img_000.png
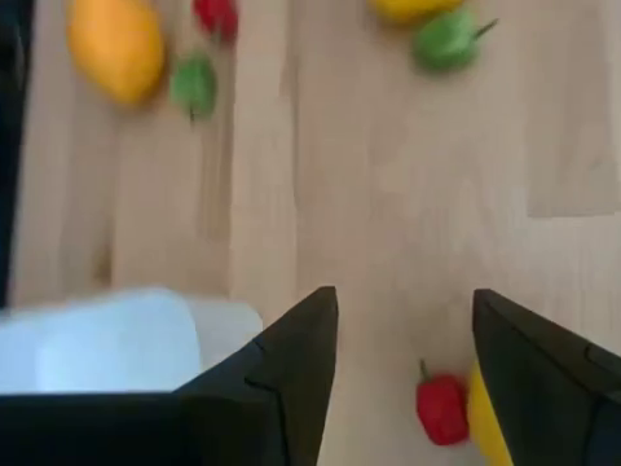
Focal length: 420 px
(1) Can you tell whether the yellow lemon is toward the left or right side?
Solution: left
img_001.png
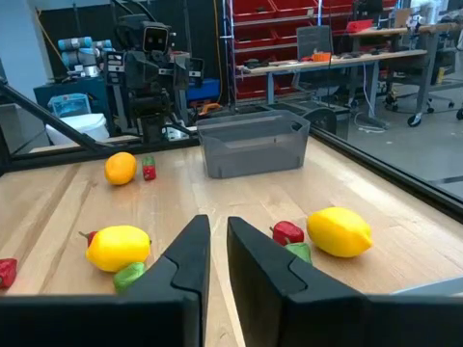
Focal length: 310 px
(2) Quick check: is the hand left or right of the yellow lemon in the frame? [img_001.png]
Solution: left
